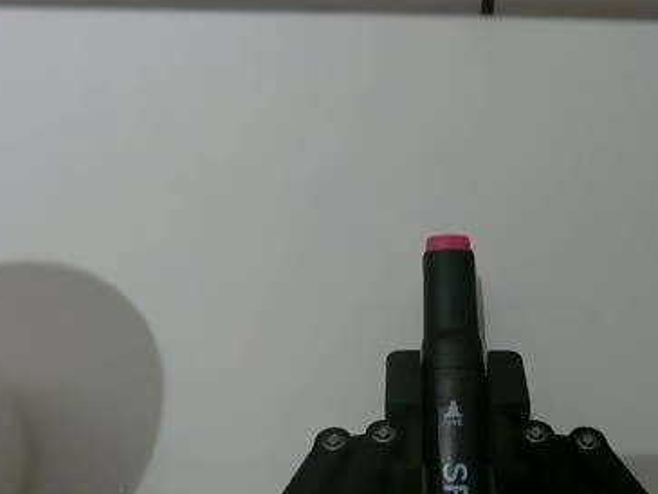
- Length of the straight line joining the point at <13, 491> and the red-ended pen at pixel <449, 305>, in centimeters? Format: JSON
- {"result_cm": 11.5}
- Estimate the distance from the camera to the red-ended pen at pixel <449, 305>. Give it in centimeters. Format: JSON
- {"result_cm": 16.4}
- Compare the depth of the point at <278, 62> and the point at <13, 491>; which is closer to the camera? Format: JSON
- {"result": "point at <13, 491>"}
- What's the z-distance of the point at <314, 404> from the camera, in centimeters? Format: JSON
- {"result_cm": 19.2}
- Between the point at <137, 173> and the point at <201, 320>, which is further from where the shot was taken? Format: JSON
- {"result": "point at <137, 173>"}
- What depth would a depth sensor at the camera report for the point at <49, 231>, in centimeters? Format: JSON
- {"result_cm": 23.2}
